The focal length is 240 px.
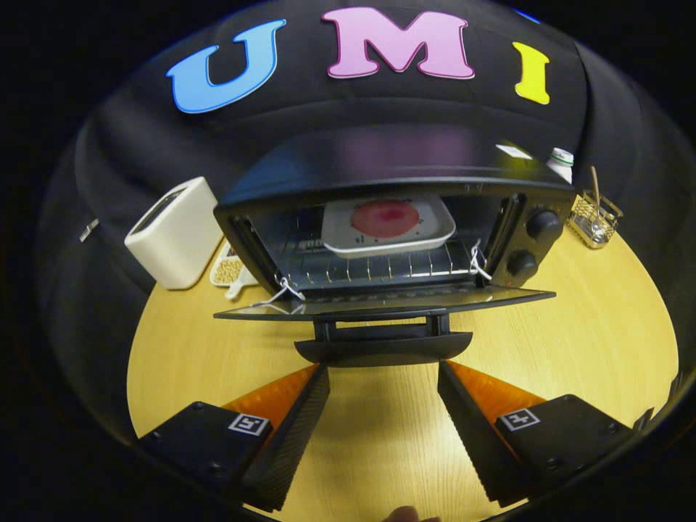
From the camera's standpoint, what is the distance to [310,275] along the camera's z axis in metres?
0.281

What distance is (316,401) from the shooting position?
11.2 centimetres

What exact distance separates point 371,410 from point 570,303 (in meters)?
0.314

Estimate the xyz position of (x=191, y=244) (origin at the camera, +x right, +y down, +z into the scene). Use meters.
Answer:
(-0.303, -0.039, 0.384)

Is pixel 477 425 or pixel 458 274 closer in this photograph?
pixel 477 425

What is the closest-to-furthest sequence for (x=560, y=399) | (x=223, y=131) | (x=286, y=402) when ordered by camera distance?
(x=560, y=399)
(x=286, y=402)
(x=223, y=131)

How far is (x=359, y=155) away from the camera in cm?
19.3

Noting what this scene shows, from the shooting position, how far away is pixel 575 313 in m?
0.208

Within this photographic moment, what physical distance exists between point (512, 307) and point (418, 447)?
22.8 centimetres

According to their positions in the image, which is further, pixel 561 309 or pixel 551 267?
pixel 551 267

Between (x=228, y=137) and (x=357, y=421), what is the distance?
70.1cm

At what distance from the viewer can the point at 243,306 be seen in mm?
333

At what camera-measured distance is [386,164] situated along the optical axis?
0.557 ft

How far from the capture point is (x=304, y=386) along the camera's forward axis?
114mm

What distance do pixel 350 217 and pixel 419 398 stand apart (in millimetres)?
265

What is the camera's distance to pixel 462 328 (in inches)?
9.64

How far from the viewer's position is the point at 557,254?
0.283m

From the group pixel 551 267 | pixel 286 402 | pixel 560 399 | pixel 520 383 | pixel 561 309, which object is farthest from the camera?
pixel 551 267

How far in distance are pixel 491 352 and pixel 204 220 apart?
1.790ft

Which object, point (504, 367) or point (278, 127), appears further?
point (278, 127)

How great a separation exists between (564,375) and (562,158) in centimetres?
36.0

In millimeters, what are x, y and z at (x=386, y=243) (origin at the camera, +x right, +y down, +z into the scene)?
(43, -23, 268)

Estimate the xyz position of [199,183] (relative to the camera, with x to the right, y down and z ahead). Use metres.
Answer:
(-0.307, -0.179, 0.389)
